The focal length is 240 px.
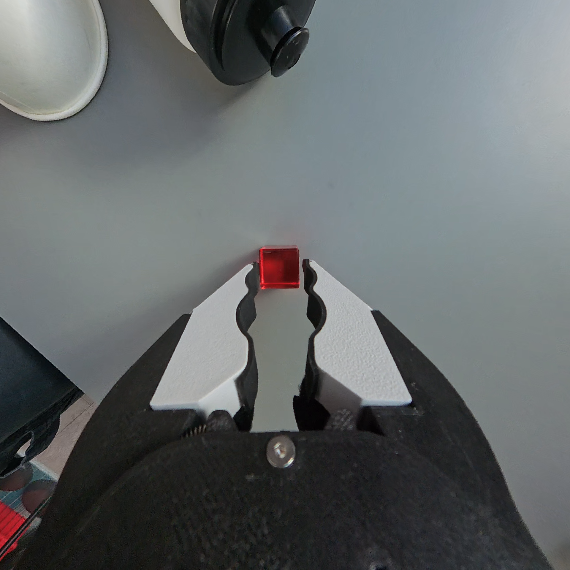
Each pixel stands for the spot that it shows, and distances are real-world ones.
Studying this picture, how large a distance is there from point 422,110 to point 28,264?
284 mm

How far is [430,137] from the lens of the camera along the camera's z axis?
0.15m

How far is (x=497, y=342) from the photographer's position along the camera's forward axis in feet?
0.59

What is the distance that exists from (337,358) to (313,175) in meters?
0.12

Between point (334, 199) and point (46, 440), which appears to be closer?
point (334, 199)

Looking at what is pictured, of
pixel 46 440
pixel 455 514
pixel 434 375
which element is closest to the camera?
pixel 455 514

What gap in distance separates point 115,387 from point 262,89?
0.17 m

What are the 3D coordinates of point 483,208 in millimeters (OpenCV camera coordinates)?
(130, -50, 157)

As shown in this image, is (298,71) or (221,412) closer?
(221,412)

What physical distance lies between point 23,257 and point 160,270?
9.8 centimetres

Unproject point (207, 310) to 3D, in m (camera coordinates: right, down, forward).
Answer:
(-0.031, 0.010, 0.096)

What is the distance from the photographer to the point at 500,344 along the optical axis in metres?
0.18

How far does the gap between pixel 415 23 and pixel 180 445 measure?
0.22 metres

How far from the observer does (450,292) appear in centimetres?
17.1

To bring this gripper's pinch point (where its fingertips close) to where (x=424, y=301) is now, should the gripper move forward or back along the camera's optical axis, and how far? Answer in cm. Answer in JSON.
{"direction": "forward", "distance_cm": 2.0}

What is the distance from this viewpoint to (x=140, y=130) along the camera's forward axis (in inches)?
5.90

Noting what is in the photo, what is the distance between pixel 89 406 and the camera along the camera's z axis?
3.687ft

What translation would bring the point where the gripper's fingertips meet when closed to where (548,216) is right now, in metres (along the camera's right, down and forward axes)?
(0.174, -0.032, 0.004)

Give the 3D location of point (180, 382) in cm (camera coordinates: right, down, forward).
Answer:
(-3.0, 2.8, 6.8)

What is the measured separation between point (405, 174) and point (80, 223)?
220 mm

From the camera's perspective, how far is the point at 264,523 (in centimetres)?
4.1

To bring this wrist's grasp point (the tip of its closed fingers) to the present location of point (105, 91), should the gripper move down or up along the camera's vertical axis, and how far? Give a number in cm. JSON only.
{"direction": "up", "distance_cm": 10.4}

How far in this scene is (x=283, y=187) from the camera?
0.513ft

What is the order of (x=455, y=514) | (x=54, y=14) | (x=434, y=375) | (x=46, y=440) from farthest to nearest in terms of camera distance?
(x=46, y=440) → (x=54, y=14) → (x=434, y=375) → (x=455, y=514)

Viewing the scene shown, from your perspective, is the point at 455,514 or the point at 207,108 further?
the point at 207,108

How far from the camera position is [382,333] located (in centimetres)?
8.5

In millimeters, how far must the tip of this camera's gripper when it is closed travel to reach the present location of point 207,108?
105
